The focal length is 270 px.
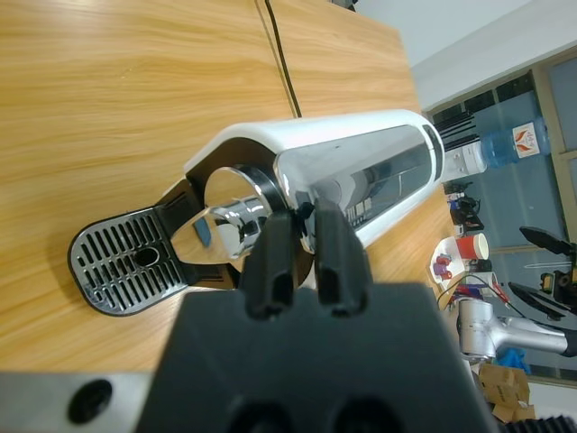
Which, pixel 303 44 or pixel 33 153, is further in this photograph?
pixel 303 44

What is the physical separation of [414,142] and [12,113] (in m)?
0.32

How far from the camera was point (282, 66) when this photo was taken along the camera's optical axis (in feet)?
1.40

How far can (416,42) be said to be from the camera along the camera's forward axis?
190.1 cm

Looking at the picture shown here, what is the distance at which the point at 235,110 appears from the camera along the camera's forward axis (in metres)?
0.35

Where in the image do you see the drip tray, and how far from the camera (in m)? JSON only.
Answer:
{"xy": [121, 264], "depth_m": 0.226}

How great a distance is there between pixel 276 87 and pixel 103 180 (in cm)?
28.5

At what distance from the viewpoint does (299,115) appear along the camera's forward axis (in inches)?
17.30

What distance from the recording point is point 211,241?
5.25 inches

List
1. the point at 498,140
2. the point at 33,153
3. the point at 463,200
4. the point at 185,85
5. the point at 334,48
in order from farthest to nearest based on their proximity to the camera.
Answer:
the point at 463,200 → the point at 498,140 → the point at 334,48 → the point at 185,85 → the point at 33,153

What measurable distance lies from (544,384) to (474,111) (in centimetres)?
264.8

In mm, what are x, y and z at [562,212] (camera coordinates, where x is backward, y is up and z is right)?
(-2021, 166, 2064)

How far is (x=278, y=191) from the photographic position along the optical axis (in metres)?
0.13

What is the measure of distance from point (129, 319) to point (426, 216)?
740 mm

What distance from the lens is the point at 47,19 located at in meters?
0.23

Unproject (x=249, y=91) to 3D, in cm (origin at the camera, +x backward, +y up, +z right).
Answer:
(-37.5, 19.9, -6.4)

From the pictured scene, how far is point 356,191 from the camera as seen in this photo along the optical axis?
0.470 ft

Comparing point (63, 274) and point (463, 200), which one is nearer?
point (63, 274)
